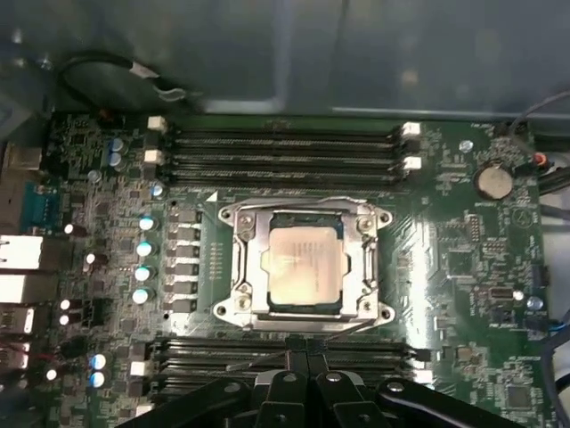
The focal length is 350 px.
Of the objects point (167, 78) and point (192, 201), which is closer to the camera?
point (167, 78)

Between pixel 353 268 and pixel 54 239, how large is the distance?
0.551 feet

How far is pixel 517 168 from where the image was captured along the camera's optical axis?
0.216 meters

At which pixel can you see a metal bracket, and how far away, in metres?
[246,267], 0.204 metres

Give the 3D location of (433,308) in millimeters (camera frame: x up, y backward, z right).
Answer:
(-53, -206, 87)

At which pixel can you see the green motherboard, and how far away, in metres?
(463, 258), 0.211 metres

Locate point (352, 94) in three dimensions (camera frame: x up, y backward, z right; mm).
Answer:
(70, -199, 38)

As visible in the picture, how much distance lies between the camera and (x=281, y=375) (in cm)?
11.4

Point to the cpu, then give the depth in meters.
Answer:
[306,267], 0.201 meters

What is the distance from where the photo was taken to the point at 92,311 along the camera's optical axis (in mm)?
196

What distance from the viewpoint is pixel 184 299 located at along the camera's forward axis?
0.203m

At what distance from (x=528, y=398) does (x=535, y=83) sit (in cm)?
17.4

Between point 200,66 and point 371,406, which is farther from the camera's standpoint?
point 200,66

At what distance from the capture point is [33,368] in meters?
0.192

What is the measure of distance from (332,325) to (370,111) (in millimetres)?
131

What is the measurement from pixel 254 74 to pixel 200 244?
101mm

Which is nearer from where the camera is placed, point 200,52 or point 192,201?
point 200,52

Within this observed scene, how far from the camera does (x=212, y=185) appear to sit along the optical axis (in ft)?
0.706

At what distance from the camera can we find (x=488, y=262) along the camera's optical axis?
211 mm

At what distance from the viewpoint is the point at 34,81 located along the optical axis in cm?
17.0
